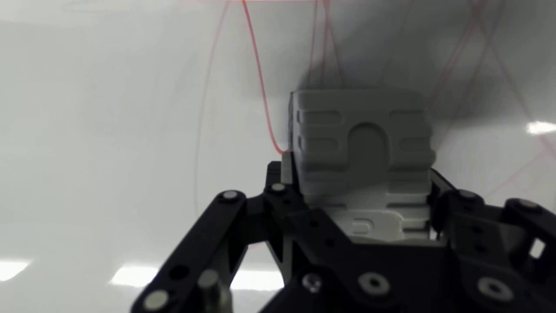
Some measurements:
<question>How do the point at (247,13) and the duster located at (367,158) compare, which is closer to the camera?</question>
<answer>The duster located at (367,158)</answer>
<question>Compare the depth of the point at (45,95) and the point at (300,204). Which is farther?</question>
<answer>The point at (45,95)</answer>
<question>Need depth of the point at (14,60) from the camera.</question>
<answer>Approx. 19.4 cm</answer>
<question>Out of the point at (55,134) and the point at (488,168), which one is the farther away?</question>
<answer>The point at (55,134)</answer>
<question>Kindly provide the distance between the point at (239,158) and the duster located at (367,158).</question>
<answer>Approx. 8.8 cm</answer>
